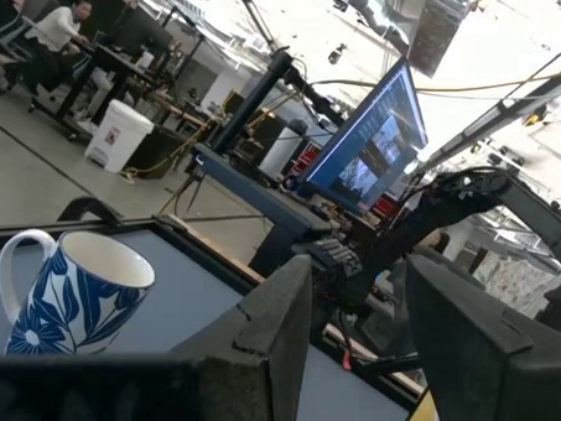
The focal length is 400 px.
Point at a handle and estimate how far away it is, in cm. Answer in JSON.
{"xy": [4, 286], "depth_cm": 30.9}
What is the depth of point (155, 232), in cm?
78.9
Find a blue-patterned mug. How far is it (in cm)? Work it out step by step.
Position in the image: (94, 279)
Edge pixels: (0, 291), (147, 291)
Size in pixels = 147 - 0 = 147 px
True size: about 11.0 cm
Depth = focal length * true size / size in pixels = 400 * 11.0 / 147 = 29.9 cm
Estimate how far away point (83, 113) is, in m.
4.01
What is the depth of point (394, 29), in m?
3.63
